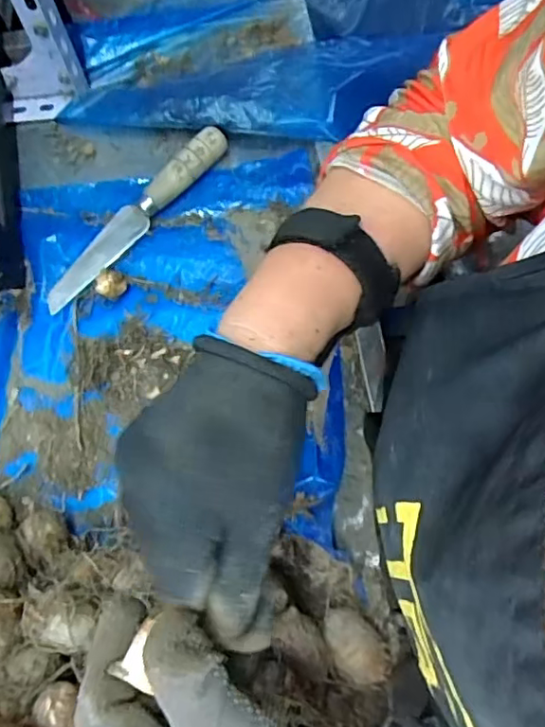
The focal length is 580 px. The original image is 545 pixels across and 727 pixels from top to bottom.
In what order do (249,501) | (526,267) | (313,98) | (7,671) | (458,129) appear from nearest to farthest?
(526,267), (249,501), (458,129), (7,671), (313,98)

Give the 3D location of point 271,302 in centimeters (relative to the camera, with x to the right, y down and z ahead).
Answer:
(0.0, -2.8, 26.1)

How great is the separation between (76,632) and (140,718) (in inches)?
5.47

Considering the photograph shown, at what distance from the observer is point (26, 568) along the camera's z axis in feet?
1.295

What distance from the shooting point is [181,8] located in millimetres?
559

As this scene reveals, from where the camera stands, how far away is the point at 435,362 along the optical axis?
23.1 cm

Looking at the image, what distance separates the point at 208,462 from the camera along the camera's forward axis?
0.229 metres

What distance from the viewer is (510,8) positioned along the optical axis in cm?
26.9

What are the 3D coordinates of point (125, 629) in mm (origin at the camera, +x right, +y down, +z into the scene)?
(-63, 114, 254)

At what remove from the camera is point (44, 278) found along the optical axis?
489 millimetres

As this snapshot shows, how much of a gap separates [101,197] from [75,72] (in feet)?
0.378

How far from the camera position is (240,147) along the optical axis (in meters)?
0.533

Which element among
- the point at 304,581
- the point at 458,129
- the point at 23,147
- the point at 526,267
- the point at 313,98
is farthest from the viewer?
the point at 23,147

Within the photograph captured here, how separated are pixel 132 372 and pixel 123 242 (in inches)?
4.53

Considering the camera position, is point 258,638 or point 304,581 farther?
point 304,581

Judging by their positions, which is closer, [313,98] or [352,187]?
[352,187]

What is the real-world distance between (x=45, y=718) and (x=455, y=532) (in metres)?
0.270

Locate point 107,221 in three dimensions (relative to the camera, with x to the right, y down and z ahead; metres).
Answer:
(-0.146, -0.127, 0.514)

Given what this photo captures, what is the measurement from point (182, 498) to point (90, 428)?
250 millimetres

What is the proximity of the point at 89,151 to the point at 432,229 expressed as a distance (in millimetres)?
373

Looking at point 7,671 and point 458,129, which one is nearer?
point 458,129

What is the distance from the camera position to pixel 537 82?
9.36 inches

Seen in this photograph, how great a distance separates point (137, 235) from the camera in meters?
0.494
